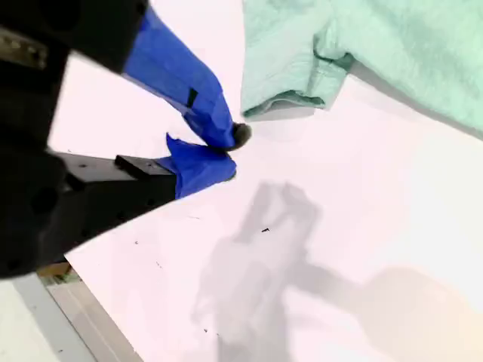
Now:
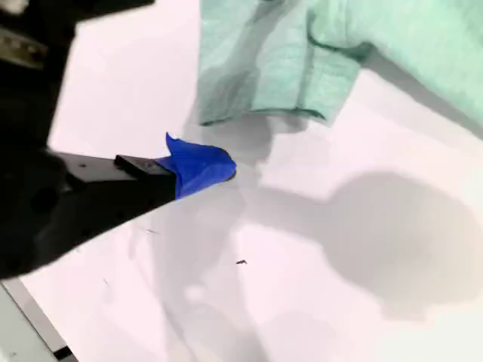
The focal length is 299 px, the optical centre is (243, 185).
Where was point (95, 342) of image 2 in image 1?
[141, 320]
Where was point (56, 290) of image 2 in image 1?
[109, 280]
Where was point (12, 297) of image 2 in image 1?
[57, 303]
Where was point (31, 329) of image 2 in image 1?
[72, 331]
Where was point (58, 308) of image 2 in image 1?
[110, 295]
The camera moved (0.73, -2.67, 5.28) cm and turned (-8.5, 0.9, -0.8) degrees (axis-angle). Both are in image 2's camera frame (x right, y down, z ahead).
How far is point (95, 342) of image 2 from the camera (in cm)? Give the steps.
Same point in image 1: (141, 320)
Lens distortion: small
With the camera's turn undone = (141, 320) rotated by (8.5, -0.9, 0.8) degrees = (140, 269)
Parallax in y = 269 - 342 = -73 px
Pixels from centre = 269 - 185 = 84 px
Depth = (focal length * move down - pixels from centre * move ahead) / parallax = (299 * (-2.67) - 84 * 5.28) / (-73) = (-798.33 - 443.52) / (-73) = -1241.85 / (-73) = 17.0 cm
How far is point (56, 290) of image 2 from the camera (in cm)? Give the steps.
Same point in image 1: (109, 280)
Lens distortion: small
With the camera's turn undone = (109, 280) rotated by (8.5, -0.9, 0.8) degrees = (107, 232)
Parallax in y = 232 - 290 = -58 px
Pixels from centre = 232 - 185 = 47 px
Depth = (focal length * move down - pixels from centre * move ahead) / parallax = (299 * (-2.67) - 47 * 5.28) / (-58) = (-798.33 - 248.16) / (-58) = -1046.49 / (-58) = 18.0 cm
